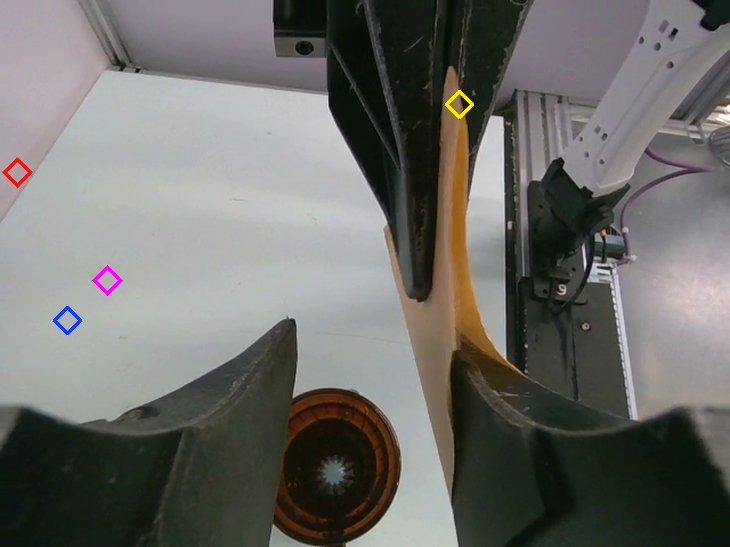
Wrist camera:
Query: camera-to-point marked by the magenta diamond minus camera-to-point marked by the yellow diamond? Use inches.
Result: 18.3 inches
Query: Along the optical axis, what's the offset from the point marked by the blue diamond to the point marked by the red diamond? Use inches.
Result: 3.6 inches
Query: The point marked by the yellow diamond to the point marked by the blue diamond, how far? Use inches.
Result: 23.5 inches
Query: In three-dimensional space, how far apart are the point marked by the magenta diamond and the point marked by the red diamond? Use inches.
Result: 9.3 inches
